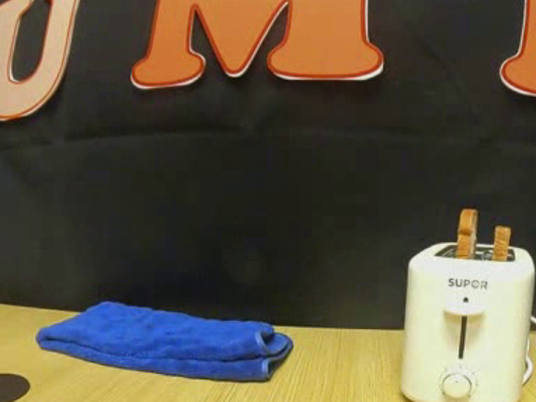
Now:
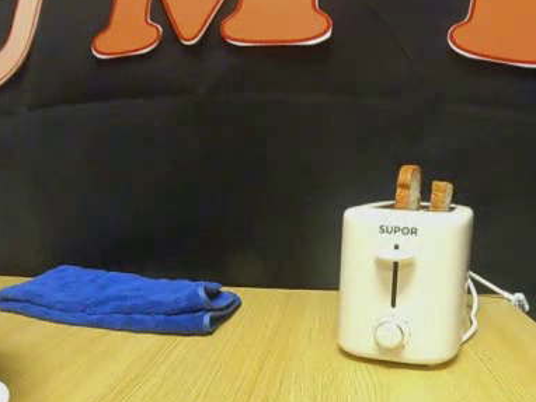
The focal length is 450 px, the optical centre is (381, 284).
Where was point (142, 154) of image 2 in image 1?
[188, 190]
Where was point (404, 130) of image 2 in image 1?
[457, 169]
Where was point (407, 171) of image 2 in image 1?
[468, 216]
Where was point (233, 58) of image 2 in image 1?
[281, 91]
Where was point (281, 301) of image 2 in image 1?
[334, 343]
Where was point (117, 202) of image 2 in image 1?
[162, 238]
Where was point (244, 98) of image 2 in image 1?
[294, 134]
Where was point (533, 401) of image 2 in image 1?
out of view
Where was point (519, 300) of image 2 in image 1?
out of view
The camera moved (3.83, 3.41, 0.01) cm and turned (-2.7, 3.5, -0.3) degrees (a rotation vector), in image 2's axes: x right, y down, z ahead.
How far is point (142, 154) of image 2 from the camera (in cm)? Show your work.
Match in image 1: (188, 190)
Lens distortion: too large to triangulate
Depth ≈ 58.2 cm
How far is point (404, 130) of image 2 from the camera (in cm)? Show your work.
Match in image 1: (457, 169)
Lens distortion: too large to triangulate
Depth ≈ 59.5 cm
